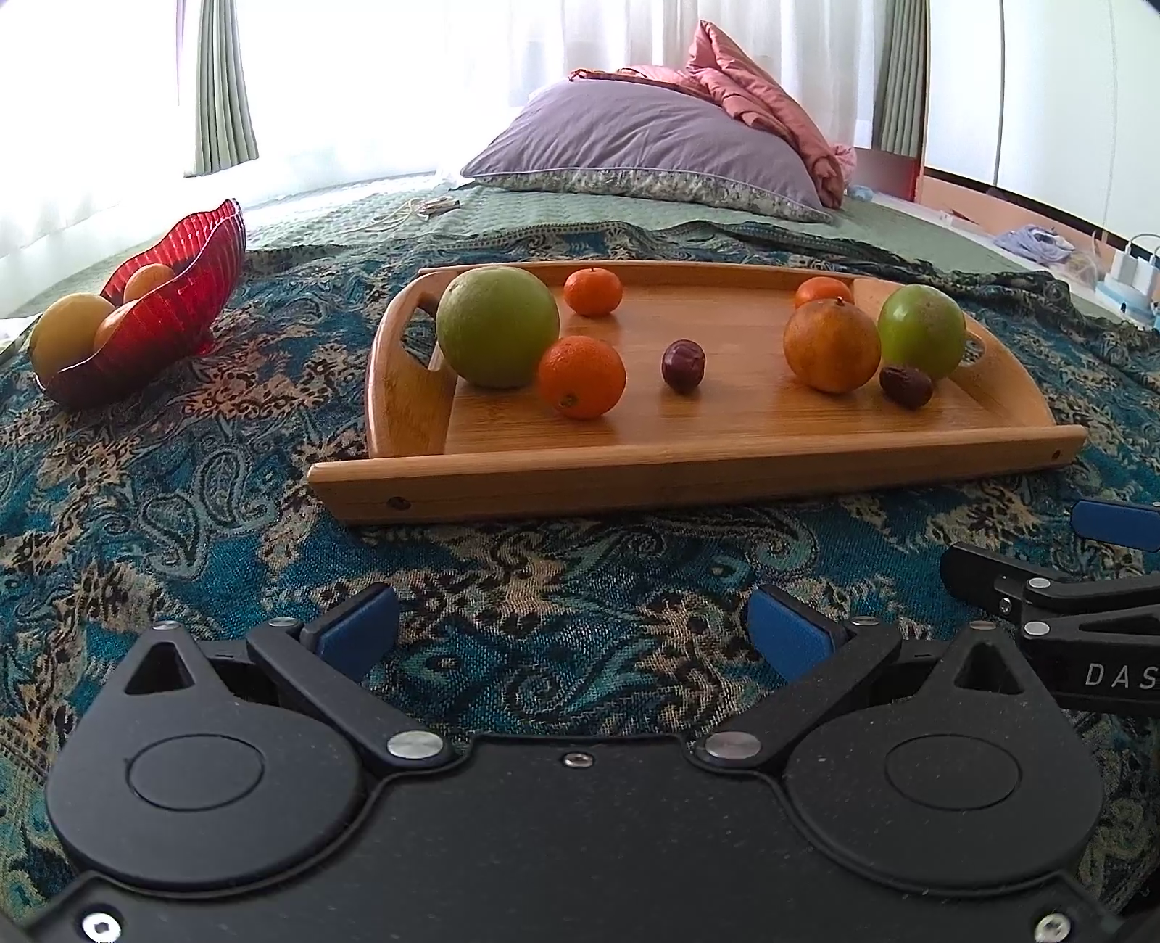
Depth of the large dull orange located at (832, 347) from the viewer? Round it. The depth is 0.23 metres.
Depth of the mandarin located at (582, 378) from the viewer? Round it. The depth is 0.21 metres.
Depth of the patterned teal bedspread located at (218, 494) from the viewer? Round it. The depth is 0.20 metres.
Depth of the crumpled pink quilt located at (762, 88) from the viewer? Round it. The depth is 0.92 metres.
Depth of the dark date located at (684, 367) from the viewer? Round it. The depth is 0.24 metres.
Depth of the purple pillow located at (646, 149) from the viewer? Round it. The depth is 0.85 metres.
